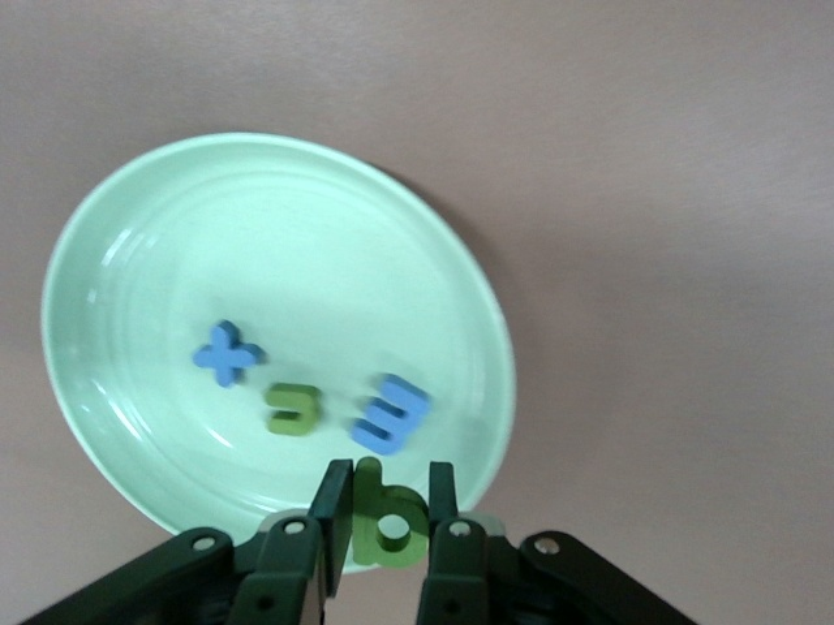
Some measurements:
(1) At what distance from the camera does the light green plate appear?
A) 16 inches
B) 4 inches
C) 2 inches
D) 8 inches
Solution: D)
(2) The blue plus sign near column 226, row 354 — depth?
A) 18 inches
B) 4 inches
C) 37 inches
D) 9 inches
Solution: D)
